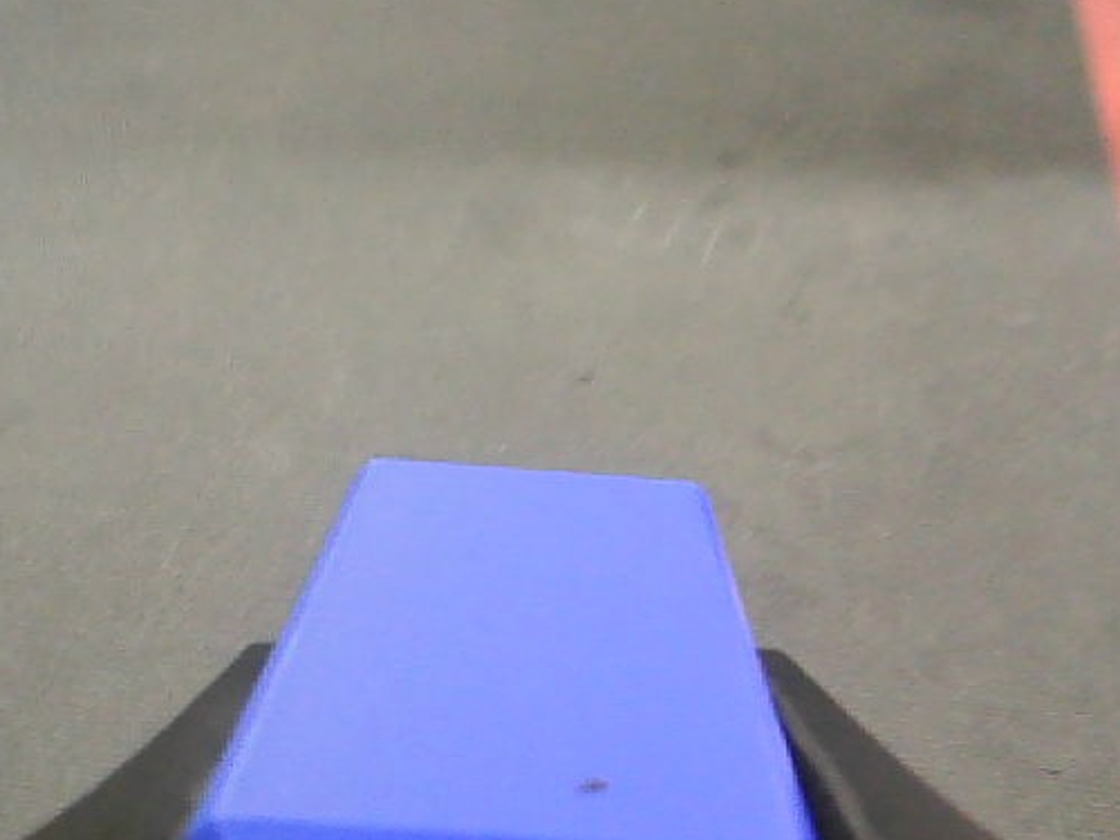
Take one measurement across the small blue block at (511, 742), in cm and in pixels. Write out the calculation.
True size ≈ 4.6 cm
Opposite edges: (231, 742), (787, 742)
Size in the image = 787 - 231 = 556 px
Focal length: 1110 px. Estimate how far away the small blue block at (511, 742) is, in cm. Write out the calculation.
Depth = focal length · true size / size in the image = 1110 · 4.6 / 556 = 9.2 cm
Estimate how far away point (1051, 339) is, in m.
0.47
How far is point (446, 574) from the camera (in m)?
0.12
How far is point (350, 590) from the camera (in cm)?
11.4
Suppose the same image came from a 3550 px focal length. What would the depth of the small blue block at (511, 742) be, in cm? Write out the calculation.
Depth = focal length · true size / size in the image = 3550 · 4.6 / 556 = 29.4 cm
